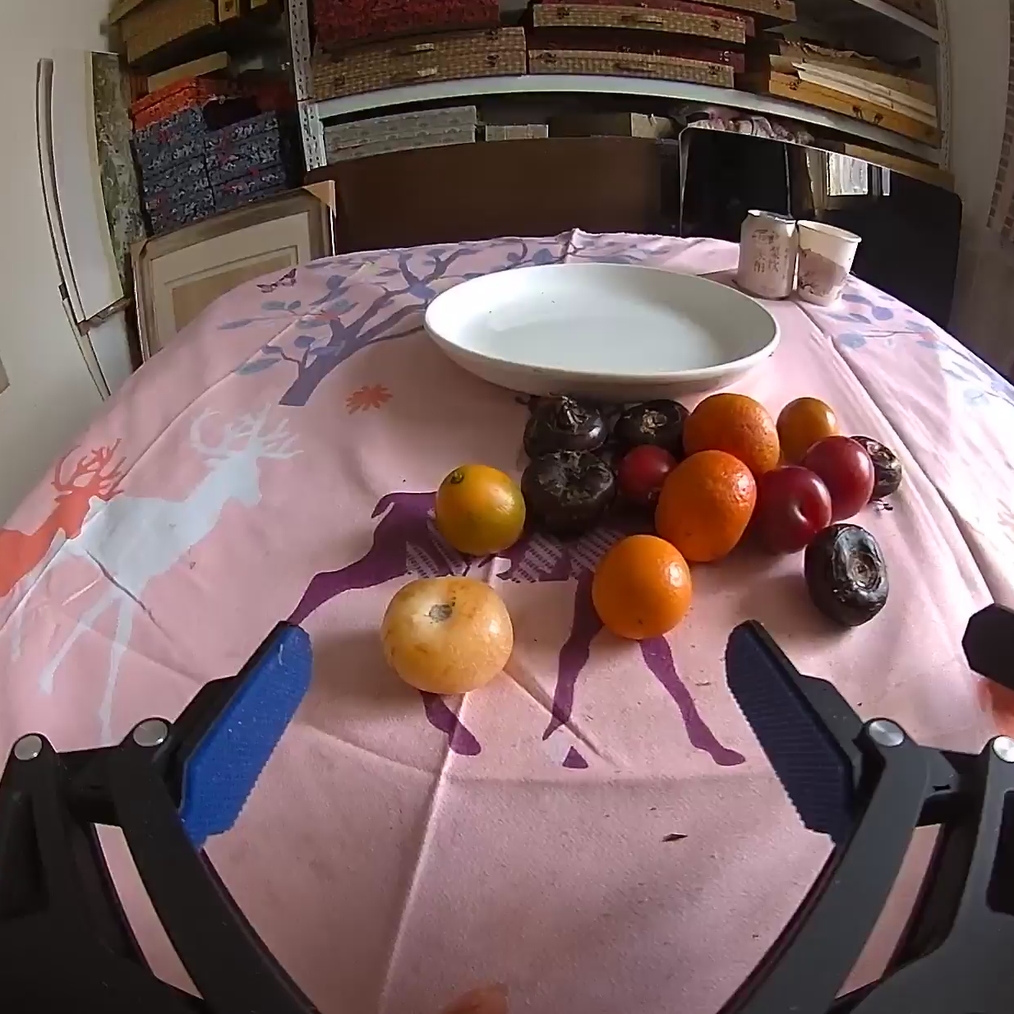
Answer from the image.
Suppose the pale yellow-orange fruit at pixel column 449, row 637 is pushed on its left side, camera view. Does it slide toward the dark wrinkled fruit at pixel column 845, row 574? yes
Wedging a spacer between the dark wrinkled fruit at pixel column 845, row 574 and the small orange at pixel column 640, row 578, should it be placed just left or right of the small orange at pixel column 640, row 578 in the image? right
